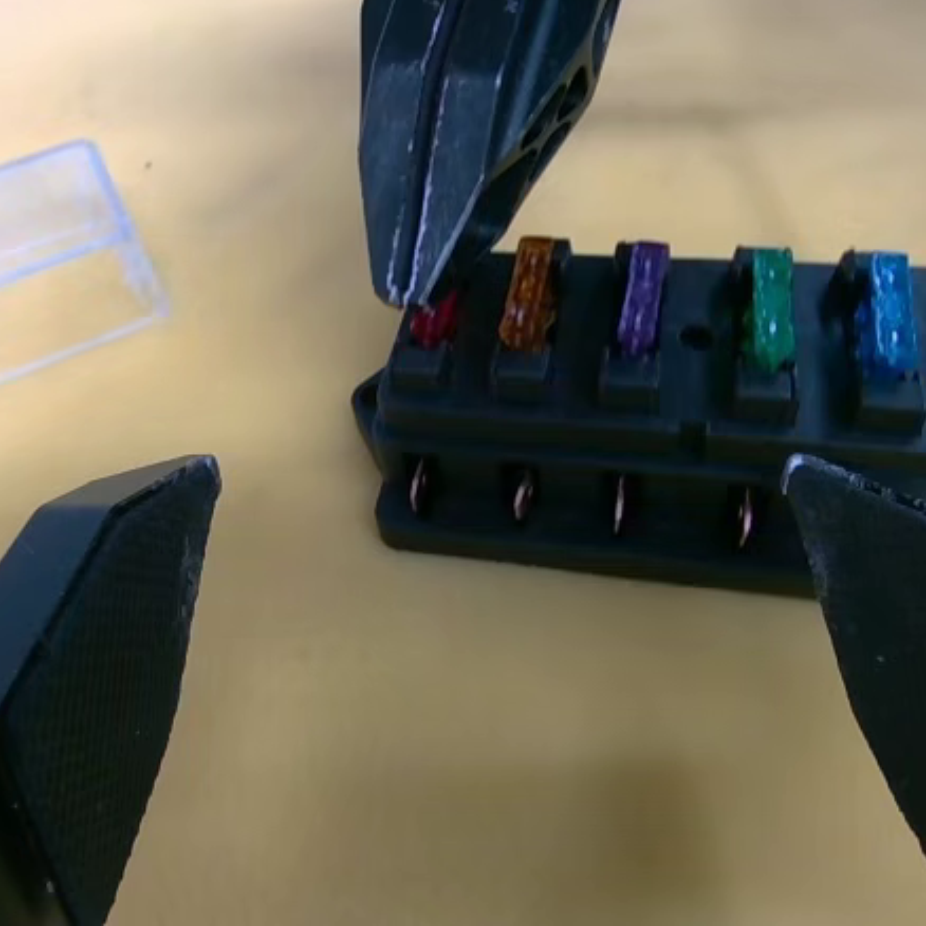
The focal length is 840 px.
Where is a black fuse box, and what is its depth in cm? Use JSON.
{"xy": [571, 455], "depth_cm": 12.5}
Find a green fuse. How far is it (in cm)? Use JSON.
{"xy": [768, 324], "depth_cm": 12.0}
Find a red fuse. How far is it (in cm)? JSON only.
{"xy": [529, 311], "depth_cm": 12.5}
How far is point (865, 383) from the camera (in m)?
0.12
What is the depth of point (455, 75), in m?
0.10
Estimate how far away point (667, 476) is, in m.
0.12
